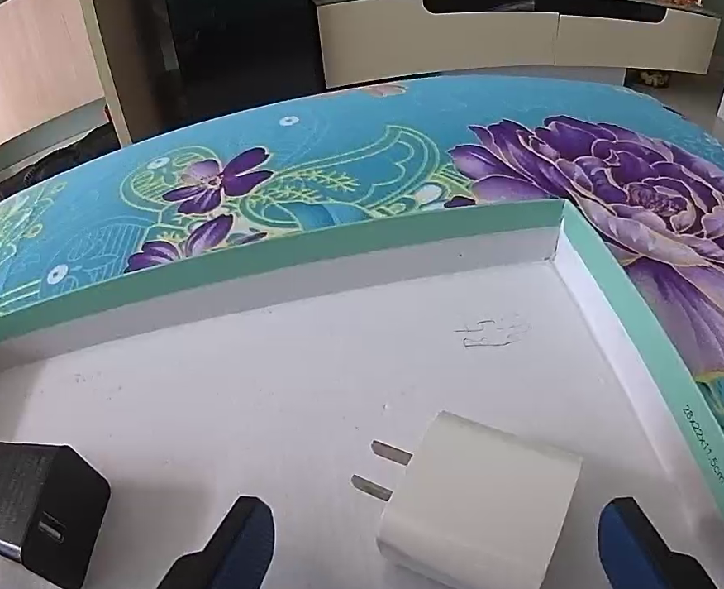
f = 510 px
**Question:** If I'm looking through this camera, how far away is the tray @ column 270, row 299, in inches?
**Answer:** Approx. 8.2in

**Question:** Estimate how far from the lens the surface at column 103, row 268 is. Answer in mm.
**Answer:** Approx. 252mm

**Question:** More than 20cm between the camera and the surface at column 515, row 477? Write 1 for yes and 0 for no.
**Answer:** 0

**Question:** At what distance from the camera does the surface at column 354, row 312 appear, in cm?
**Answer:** Approx. 20.2cm

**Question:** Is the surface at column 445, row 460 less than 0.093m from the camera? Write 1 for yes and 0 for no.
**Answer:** 0

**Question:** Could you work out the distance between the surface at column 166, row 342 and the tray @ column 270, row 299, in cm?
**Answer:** Approx. 4.9cm

